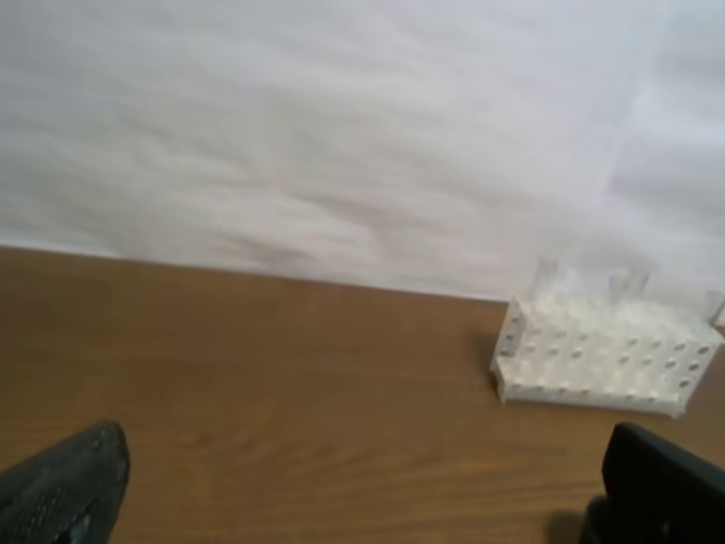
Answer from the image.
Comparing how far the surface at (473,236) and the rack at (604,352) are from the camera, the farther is the surface at (473,236).
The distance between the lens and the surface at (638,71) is 0.509 meters.
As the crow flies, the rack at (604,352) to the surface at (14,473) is 0.454 meters.
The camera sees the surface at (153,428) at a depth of 0.378 meters.
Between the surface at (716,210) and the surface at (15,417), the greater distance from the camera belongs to the surface at (716,210).
